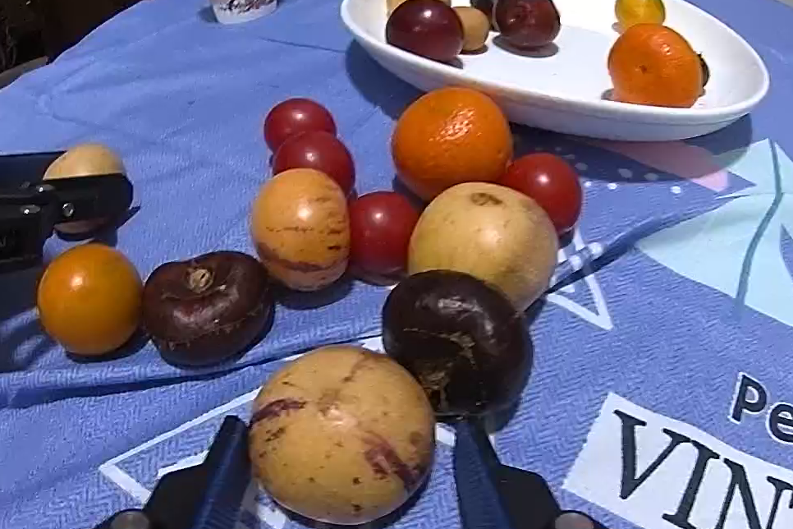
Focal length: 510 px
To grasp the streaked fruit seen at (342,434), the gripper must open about 0.042 m.
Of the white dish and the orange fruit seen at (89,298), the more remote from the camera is the white dish.
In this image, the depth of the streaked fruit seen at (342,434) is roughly 0.102 m.
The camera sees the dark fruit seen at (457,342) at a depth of 0.114 m.
